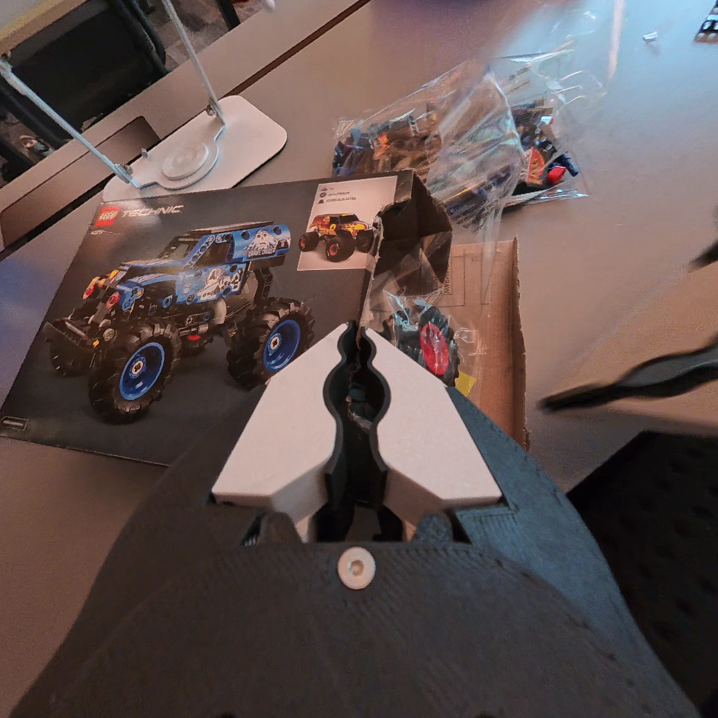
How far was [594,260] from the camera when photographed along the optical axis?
0.223m

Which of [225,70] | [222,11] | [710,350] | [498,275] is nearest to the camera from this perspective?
[710,350]

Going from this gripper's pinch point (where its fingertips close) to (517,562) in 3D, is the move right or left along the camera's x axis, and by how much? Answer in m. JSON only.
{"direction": "right", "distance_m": 0.028}

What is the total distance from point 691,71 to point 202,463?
0.467 metres

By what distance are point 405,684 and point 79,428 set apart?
0.699 ft

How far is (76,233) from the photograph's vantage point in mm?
383

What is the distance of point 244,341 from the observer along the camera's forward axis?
6.47 inches

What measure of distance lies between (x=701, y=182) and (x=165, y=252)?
39.1 cm

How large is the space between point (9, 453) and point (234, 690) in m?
0.394

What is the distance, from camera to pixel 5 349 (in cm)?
33.3

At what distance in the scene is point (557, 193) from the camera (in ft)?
0.818

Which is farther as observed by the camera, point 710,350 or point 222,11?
point 222,11

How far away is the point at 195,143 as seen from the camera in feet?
1.229

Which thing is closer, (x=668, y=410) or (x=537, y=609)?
(x=537, y=609)

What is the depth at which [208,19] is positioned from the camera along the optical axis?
2.314m

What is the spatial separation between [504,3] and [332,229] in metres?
0.433

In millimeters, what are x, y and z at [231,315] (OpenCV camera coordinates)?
(-73, -25, 172)

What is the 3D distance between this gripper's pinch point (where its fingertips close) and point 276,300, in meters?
0.052

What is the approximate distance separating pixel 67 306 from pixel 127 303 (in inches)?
2.07

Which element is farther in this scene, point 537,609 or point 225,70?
point 225,70

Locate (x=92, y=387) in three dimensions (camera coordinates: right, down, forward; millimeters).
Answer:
(-158, 17, 179)

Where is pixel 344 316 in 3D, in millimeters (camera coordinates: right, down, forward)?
(-7, -21, 152)

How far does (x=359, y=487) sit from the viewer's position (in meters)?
0.140

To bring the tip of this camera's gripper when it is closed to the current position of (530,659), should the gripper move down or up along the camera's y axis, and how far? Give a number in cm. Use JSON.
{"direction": "down", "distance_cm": 5.6}

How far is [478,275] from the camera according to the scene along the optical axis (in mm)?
232

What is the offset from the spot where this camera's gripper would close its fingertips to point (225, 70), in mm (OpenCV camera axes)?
(-199, -416, 298)

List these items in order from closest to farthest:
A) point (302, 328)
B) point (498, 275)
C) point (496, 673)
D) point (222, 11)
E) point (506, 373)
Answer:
point (496, 673) < point (302, 328) < point (506, 373) < point (498, 275) < point (222, 11)
